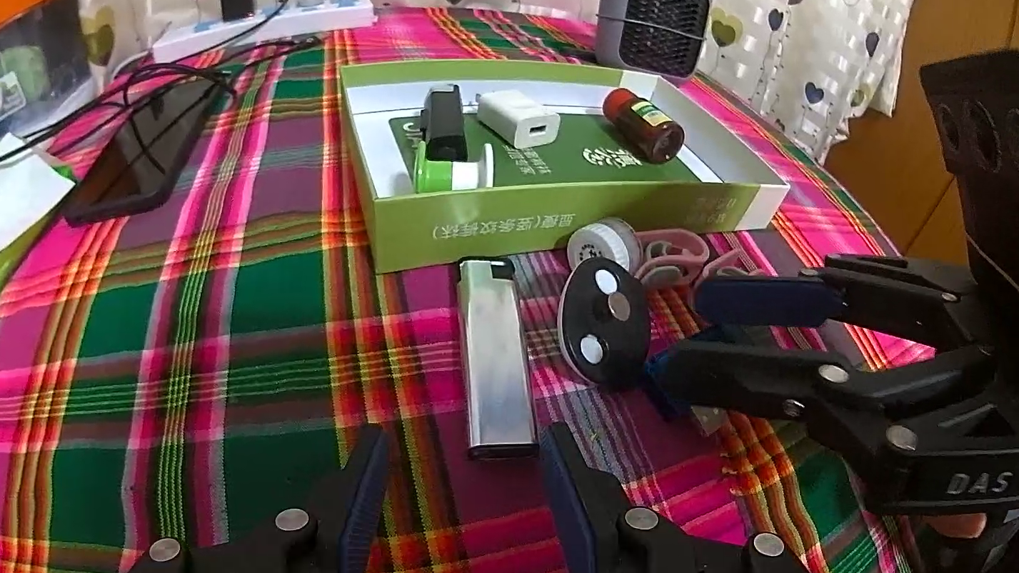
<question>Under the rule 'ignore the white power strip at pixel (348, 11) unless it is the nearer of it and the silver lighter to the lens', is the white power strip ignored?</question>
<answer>yes</answer>
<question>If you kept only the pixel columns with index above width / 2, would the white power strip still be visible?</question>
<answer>no</answer>
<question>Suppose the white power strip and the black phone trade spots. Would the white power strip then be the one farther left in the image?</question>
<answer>yes</answer>
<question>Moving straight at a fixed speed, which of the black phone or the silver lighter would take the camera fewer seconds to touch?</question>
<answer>the silver lighter</answer>
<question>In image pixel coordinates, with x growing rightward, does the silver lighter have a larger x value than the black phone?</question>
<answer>yes</answer>
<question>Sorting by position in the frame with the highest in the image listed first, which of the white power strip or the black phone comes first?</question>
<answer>the white power strip</answer>
